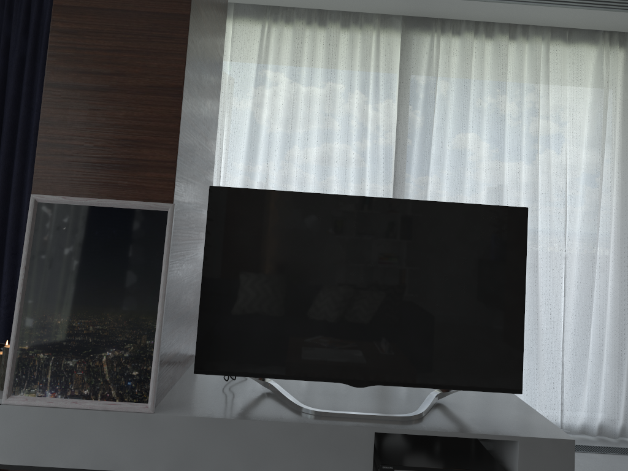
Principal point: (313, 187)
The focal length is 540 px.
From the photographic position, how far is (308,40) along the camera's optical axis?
140 inches

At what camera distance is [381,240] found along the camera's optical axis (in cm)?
207

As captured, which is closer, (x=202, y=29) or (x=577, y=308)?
(x=202, y=29)

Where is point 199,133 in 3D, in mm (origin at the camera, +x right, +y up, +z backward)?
(-484, 228, -2292)

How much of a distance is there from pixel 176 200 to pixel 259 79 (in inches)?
65.4

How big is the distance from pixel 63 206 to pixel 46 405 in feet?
2.16

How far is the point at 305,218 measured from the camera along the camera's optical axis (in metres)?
2.07

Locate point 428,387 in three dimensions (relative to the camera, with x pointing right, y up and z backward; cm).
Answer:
(43, -75, -202)

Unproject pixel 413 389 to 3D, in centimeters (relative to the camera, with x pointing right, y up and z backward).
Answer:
(42, -86, -230)

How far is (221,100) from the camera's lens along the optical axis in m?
3.47

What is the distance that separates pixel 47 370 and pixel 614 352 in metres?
3.20

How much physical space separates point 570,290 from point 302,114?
202 cm

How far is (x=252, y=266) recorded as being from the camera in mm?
2047

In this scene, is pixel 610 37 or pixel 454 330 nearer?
pixel 454 330

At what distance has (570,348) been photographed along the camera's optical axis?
3.38 m

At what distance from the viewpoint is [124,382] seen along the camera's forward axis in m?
1.82

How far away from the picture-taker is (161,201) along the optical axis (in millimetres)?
1911

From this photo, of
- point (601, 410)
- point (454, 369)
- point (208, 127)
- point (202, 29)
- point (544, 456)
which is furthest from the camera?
point (601, 410)

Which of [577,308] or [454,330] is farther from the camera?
[577,308]

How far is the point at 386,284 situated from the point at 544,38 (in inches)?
92.4

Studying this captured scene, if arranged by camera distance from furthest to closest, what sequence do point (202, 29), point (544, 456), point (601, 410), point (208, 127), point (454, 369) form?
point (601, 410) → point (208, 127) → point (202, 29) → point (454, 369) → point (544, 456)

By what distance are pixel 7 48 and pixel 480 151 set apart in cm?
305

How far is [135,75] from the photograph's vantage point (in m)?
1.95
